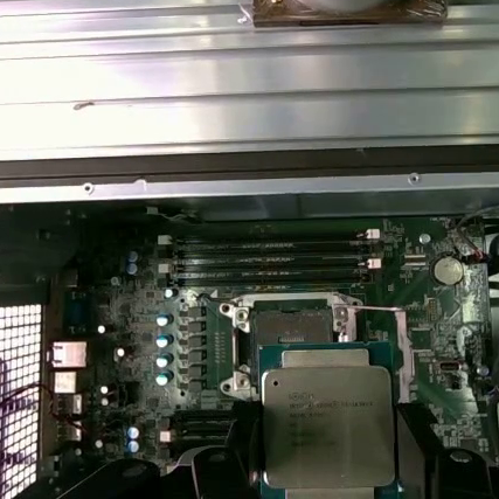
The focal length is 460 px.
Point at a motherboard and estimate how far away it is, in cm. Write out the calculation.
Location: (173, 309)
Edges: (54, 345), (489, 336)
Apparent size = sqrt((489 - 54)**2 + (345 - 336)**2) = 435 px
True size ~ 30.2 cm
Distance = focal length * true size / apparent size = 460 * 30.2 / 435 = 31.9 cm
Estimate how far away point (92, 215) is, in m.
0.30
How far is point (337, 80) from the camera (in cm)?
37.3
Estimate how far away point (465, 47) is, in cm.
37.2
